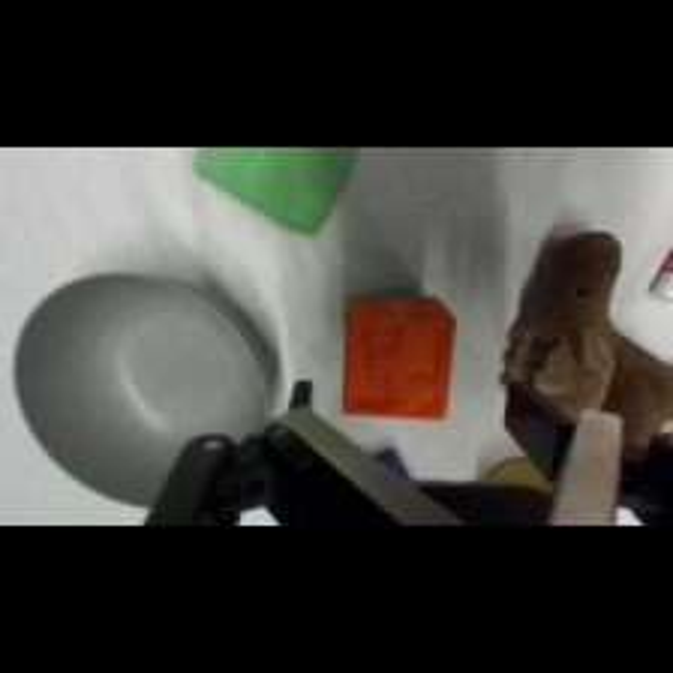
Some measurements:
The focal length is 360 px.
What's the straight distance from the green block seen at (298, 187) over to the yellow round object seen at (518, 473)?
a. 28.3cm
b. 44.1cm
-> a
